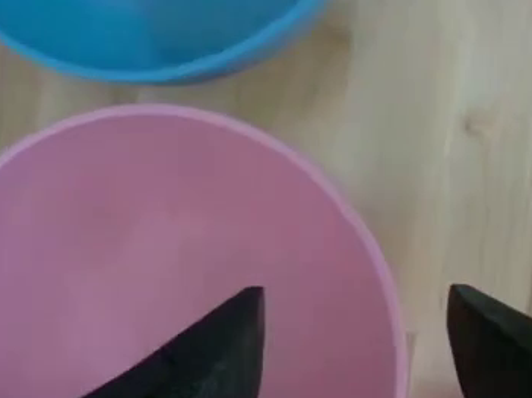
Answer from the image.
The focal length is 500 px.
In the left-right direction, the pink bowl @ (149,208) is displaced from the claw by 8 cm left.
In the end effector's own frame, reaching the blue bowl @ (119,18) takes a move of 9 cm left, 7 cm up and 12 cm forward.
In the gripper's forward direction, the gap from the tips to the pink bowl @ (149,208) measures 10 cm.
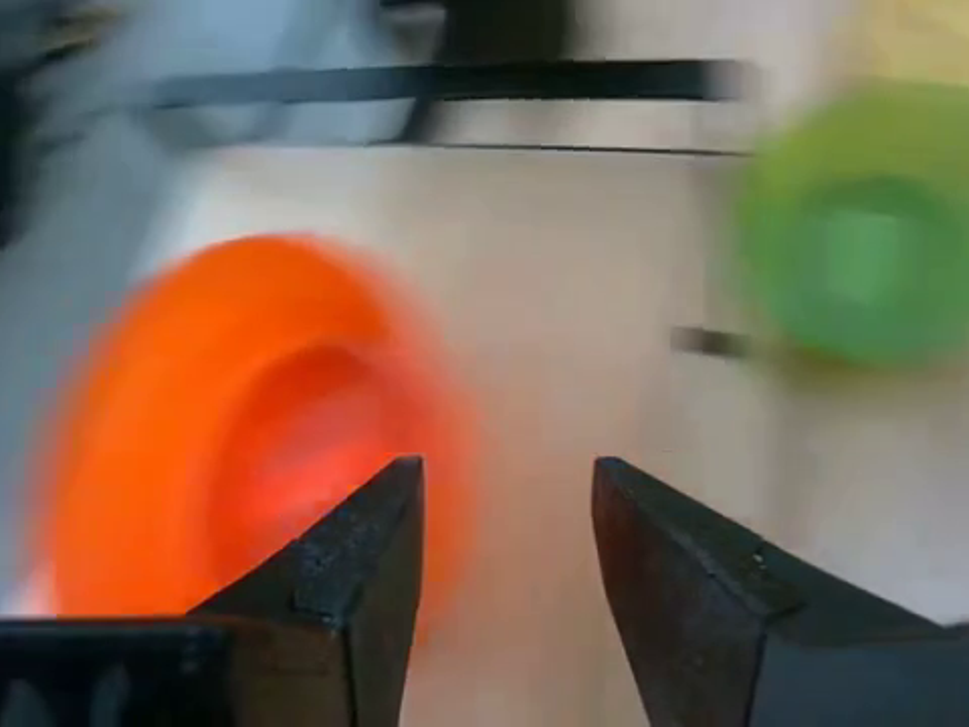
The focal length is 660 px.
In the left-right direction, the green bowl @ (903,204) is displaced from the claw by 19 cm right.
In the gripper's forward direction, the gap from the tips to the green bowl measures 20 cm.
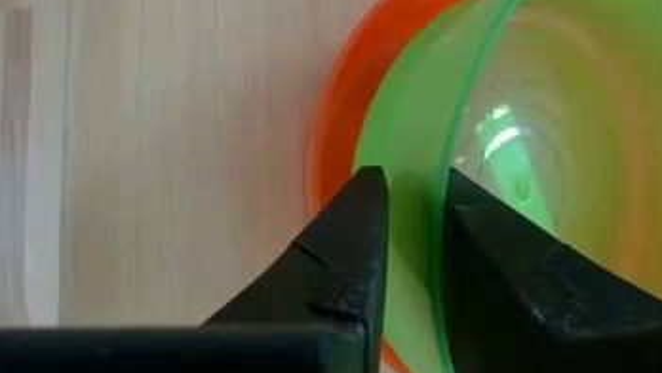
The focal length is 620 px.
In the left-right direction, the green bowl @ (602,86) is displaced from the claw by 5 cm right.
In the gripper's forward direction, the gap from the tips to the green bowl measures 5 cm.
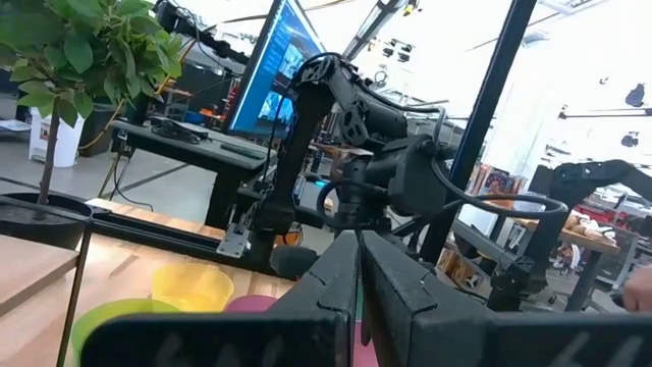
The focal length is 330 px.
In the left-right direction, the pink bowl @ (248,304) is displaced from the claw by 13 cm left.
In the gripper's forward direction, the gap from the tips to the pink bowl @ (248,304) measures 31 cm.
